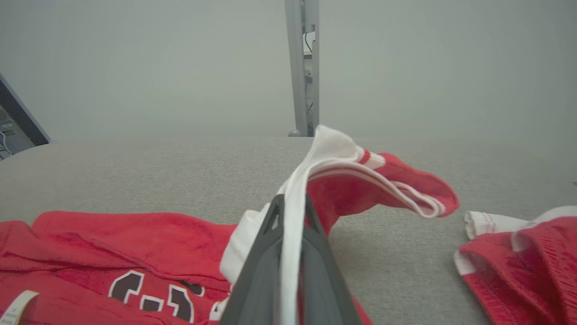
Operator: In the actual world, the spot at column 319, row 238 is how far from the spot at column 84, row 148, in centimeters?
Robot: 55.9 centimeters
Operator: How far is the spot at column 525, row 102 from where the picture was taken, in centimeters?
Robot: 52.8 centimeters
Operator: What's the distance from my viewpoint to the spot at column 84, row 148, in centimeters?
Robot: 43.4 centimeters
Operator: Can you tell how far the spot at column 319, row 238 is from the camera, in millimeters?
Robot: 76 millimeters
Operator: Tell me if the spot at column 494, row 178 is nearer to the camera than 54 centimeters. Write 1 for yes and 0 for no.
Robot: 1
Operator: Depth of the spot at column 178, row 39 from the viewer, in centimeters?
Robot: 56.7 centimeters
